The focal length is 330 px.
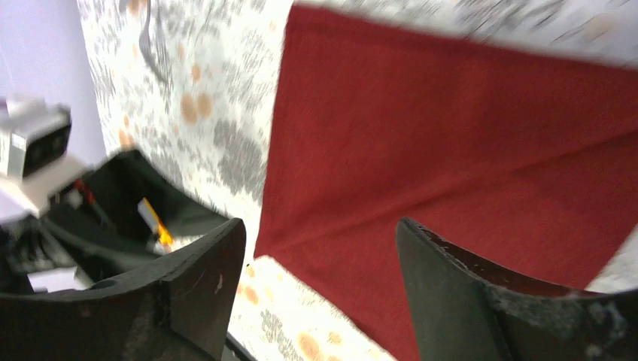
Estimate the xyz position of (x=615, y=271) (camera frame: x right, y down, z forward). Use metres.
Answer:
(0.152, 0.045, 0.167)

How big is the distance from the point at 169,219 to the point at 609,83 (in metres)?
0.330

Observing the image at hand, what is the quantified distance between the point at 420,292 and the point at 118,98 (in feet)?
2.069

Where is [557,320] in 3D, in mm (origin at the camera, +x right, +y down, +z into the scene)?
(35, 20, 48)

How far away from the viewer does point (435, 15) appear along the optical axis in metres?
0.193

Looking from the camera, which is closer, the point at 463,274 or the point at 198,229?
the point at 463,274

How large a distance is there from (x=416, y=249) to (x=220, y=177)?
332mm

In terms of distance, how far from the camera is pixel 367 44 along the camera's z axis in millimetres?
221

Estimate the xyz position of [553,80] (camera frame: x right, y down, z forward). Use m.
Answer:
(0.115, -0.052, 0.160)

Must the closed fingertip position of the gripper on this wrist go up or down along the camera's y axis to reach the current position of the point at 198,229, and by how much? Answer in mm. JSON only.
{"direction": "down", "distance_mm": 24}

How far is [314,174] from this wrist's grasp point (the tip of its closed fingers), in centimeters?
13.8

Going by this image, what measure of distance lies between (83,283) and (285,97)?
0.684ft

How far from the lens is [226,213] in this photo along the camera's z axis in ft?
1.368

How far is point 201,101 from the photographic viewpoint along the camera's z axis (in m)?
0.389

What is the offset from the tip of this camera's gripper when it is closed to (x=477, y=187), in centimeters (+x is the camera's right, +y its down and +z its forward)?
(9.5, -1.6, 4.7)

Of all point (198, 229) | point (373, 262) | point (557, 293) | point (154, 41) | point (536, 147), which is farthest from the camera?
point (154, 41)

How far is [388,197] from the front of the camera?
241 mm

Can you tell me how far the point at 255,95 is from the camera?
0.321 meters

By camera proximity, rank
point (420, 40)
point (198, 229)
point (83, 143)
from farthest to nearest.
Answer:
point (83, 143) → point (198, 229) → point (420, 40)

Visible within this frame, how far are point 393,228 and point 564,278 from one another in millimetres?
107

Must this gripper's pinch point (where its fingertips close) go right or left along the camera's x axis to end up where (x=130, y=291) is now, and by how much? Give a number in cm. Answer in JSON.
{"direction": "left", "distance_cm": 3.9}

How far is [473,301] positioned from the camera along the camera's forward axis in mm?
74

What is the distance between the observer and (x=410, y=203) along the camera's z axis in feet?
0.755

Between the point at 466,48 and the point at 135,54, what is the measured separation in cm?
47.7

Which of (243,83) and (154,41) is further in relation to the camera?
(154,41)

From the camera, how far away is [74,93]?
0.650 meters
